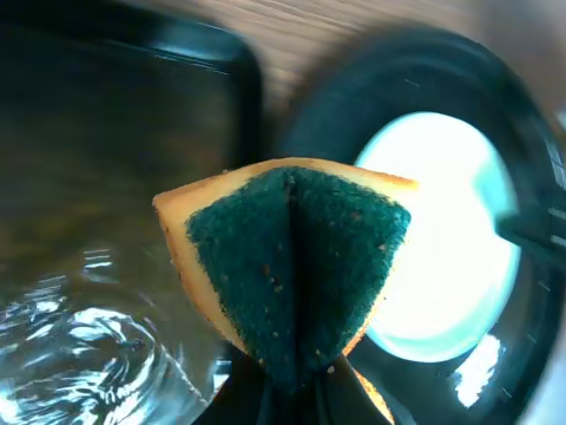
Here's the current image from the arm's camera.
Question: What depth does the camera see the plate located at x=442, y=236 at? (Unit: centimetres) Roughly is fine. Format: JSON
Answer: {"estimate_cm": 32}

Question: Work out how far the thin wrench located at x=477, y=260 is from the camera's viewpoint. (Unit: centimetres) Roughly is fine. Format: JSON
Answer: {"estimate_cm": null}

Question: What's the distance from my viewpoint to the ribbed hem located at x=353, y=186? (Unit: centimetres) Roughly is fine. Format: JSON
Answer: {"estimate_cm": null}

